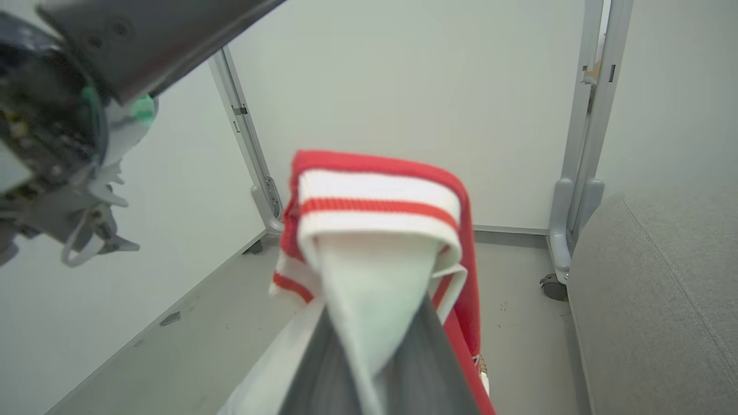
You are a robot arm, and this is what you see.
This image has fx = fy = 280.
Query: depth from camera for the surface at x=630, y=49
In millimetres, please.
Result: 552 millimetres
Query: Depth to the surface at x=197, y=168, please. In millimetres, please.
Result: 788 millimetres
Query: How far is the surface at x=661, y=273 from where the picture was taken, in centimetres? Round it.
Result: 31 centimetres
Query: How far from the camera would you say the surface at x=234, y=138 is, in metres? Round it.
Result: 0.89 metres
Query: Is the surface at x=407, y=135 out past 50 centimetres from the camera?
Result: Yes
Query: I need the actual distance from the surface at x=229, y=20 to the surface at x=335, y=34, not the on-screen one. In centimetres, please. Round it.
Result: 77 centimetres
